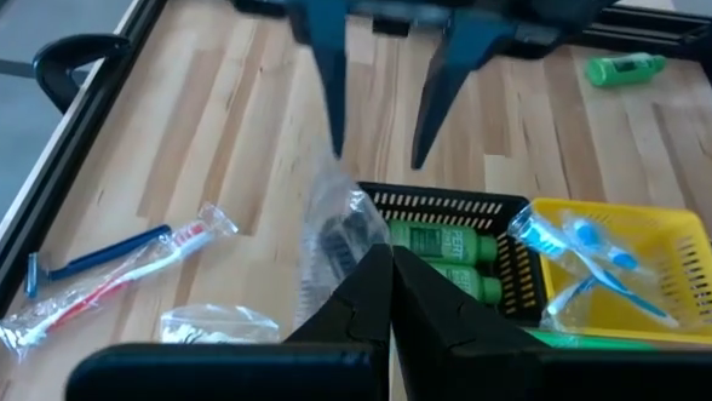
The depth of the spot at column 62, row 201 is 36 cm.
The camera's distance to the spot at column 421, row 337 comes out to 7 cm.
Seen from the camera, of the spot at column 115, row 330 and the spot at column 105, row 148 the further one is the spot at column 105, row 148.
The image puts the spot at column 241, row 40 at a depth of 49 cm.
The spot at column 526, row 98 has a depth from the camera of 48 cm.
